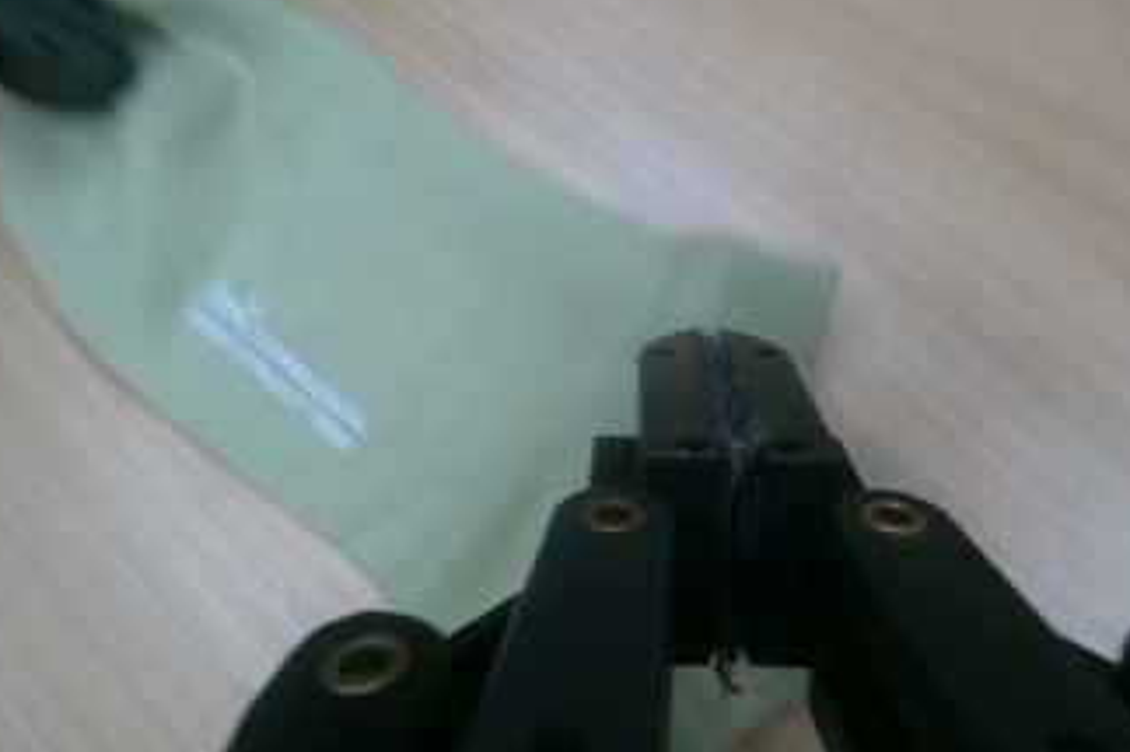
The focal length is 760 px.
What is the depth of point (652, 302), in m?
0.140
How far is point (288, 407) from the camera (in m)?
0.135
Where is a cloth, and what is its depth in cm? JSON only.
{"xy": [379, 309], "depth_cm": 14.0}
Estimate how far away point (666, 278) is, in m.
0.142
